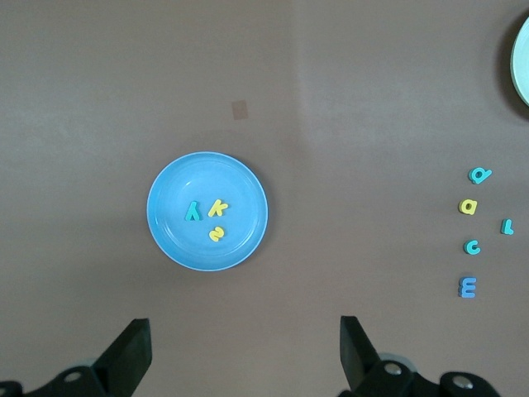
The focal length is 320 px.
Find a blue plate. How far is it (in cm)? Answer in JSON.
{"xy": [207, 243], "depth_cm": 54.7}
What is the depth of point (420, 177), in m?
0.540
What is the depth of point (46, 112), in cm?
52.7
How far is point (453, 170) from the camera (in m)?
0.538
